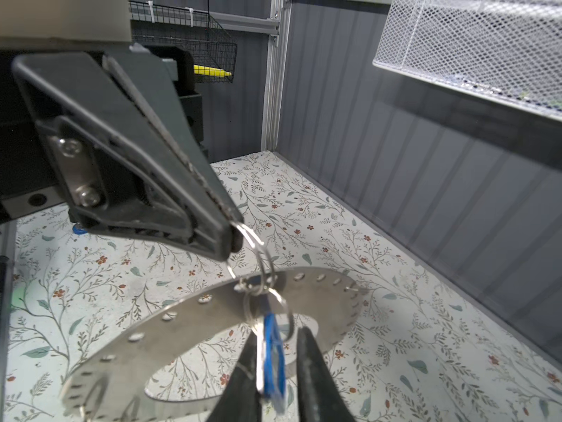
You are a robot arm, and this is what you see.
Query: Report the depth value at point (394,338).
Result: 0.420 m
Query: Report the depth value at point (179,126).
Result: 0.081 m
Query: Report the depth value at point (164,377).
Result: 0.341 m
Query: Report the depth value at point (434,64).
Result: 0.360 m
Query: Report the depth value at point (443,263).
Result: 0.558 m
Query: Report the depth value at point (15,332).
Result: 0.360 m
